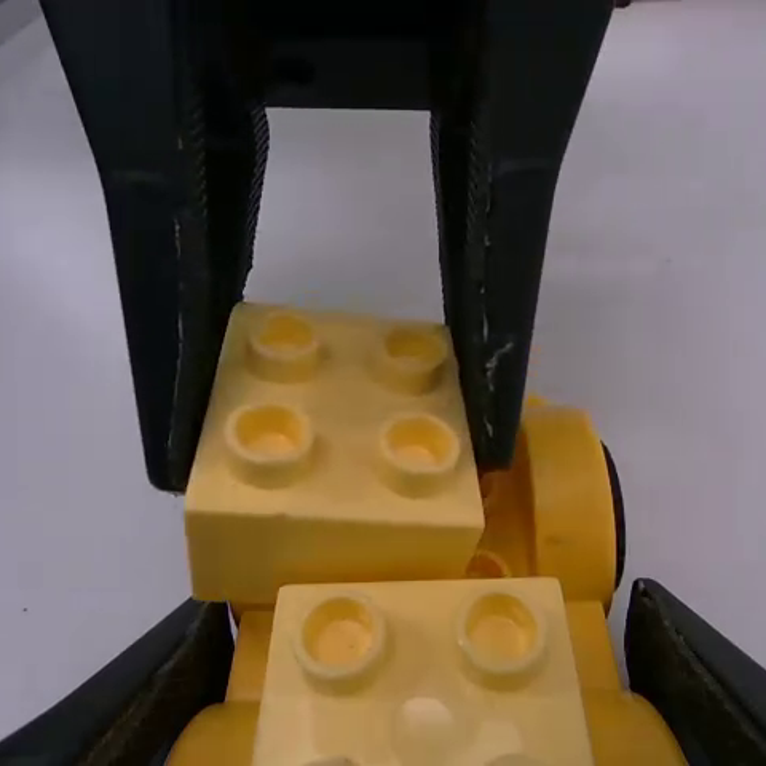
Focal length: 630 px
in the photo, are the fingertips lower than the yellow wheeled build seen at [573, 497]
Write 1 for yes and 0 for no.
1
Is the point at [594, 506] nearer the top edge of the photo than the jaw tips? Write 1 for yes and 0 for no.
1
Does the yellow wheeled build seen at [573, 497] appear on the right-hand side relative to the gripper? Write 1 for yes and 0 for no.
1
